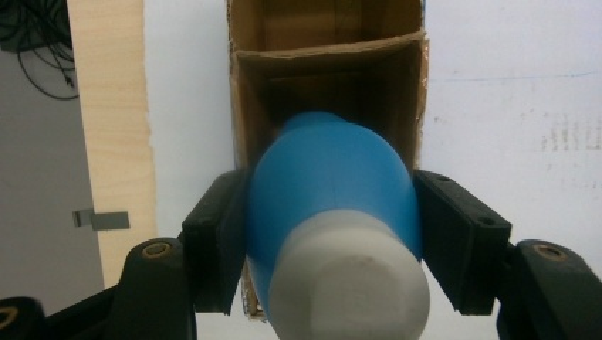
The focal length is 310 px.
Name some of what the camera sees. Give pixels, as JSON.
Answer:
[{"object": "blue bottle", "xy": [330, 191]}]

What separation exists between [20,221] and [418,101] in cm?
136.9

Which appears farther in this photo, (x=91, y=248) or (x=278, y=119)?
(x=91, y=248)

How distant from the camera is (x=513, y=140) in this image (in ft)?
1.031

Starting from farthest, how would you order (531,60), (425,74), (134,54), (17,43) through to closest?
(17,43) > (134,54) > (531,60) > (425,74)

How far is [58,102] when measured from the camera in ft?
3.284

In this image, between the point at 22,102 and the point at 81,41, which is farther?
the point at 22,102

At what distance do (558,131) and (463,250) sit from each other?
0.333 m

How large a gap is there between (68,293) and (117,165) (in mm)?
1045

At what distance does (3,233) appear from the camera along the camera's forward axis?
1050 millimetres

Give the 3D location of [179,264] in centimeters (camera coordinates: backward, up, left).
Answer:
(-6.3, -1.9, 2.5)

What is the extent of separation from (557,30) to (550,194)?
165 millimetres

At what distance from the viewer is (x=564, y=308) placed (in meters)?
0.052

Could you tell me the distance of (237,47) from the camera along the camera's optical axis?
162mm

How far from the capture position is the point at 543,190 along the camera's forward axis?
32.0cm

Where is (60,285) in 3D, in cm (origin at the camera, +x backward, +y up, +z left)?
(-107.3, -40.4, 84.6)

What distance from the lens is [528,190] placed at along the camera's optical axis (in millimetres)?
320

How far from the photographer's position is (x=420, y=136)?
0.159 meters
